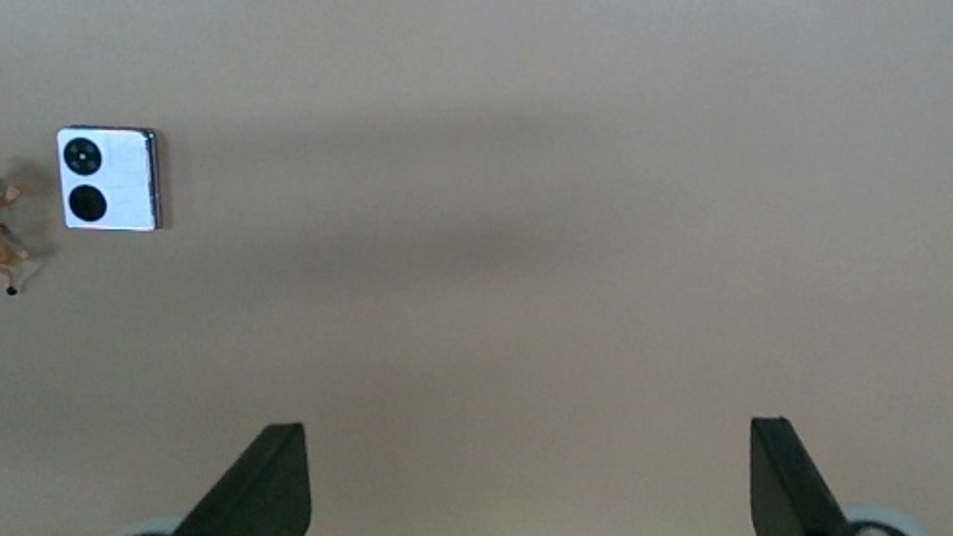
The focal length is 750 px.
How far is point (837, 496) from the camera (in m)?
0.676
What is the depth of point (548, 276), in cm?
64.0
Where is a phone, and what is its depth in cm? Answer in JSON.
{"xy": [111, 179], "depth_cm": 61.4}
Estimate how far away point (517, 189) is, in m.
0.625
